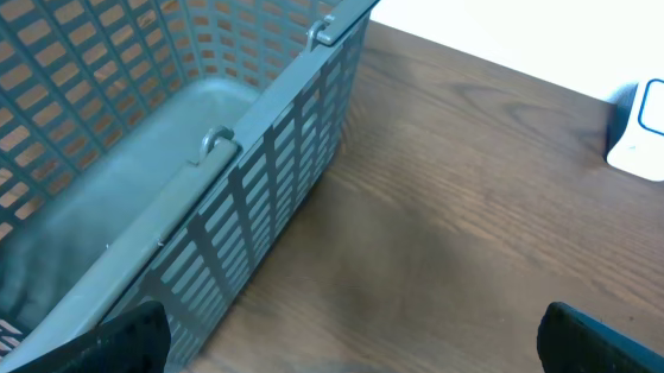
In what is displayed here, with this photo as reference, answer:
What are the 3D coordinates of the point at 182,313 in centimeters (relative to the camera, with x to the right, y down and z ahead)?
(-9.8, 8.3, 25.9)

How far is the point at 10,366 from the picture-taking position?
0.407 feet

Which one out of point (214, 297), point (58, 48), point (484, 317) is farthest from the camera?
point (484, 317)

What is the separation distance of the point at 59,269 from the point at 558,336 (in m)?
0.46

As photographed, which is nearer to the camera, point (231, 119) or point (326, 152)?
point (326, 152)

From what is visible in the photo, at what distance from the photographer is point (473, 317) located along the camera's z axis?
0.42 metres

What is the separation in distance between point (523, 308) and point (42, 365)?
1.510ft

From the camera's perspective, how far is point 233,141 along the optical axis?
0.18 m

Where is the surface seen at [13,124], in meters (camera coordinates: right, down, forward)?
(-0.287, -0.056, 0.362)

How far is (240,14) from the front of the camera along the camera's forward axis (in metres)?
0.44

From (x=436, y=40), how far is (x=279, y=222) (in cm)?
47.8

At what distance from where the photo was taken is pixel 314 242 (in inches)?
18.14

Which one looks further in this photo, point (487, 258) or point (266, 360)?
point (487, 258)

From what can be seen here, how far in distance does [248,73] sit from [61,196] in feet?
0.85

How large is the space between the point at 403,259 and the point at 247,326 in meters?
0.19

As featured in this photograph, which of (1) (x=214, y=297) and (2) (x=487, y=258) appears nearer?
(1) (x=214, y=297)

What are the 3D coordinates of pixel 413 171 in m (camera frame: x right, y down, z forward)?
(0.112, -0.020, 0.521)

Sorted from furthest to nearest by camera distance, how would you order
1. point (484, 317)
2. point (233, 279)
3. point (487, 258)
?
point (487, 258) > point (484, 317) > point (233, 279)

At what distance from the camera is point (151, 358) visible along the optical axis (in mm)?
91

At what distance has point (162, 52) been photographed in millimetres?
474

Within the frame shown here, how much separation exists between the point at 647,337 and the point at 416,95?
42.9 centimetres

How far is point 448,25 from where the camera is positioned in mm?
651

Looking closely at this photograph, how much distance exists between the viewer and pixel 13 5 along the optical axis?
0.32 metres
